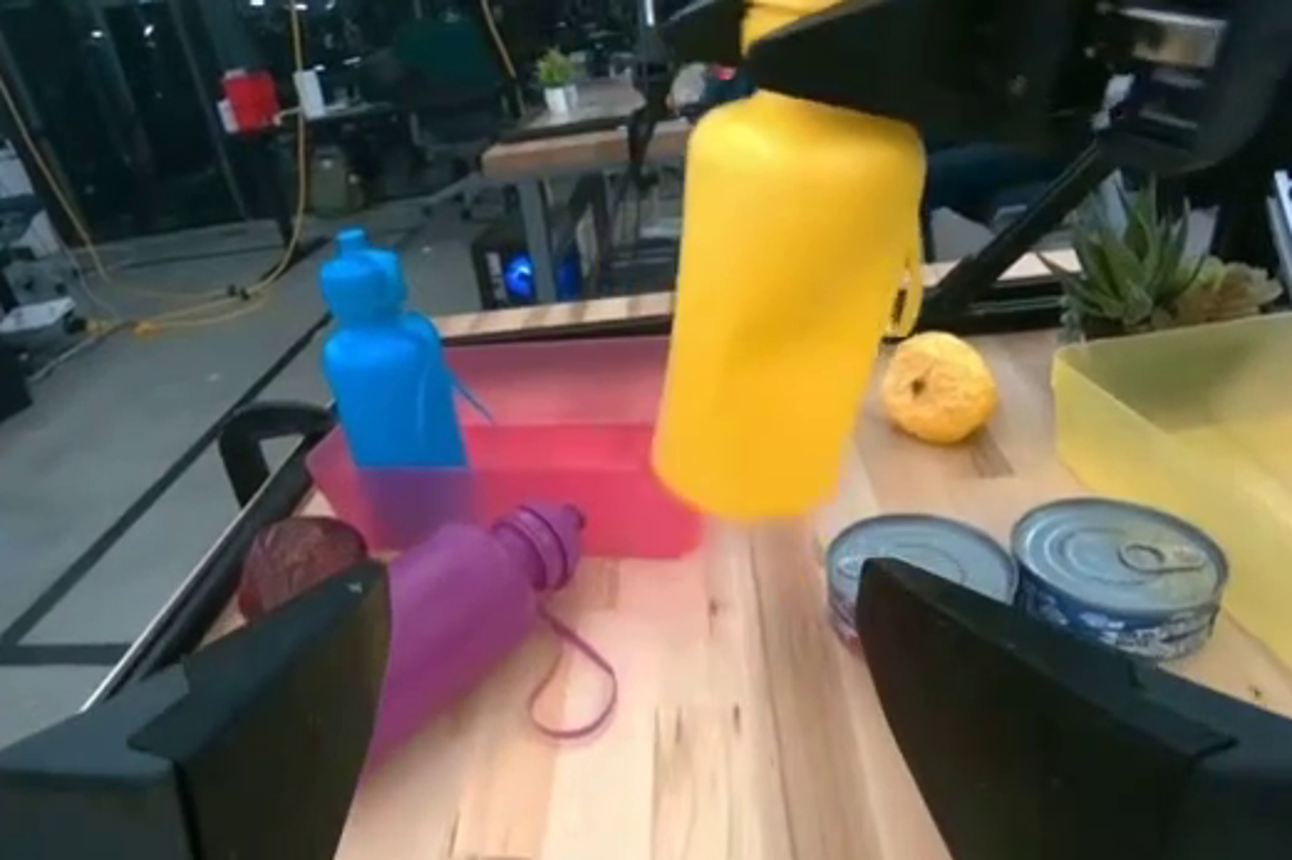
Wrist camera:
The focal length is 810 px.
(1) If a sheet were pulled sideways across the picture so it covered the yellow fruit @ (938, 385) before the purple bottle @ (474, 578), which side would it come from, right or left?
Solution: right
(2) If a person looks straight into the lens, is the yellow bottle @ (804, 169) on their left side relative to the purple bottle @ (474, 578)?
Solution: yes
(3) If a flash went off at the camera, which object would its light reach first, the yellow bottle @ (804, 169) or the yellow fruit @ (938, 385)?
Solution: the yellow bottle
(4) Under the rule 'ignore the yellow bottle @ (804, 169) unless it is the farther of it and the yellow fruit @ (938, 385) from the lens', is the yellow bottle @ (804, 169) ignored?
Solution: yes
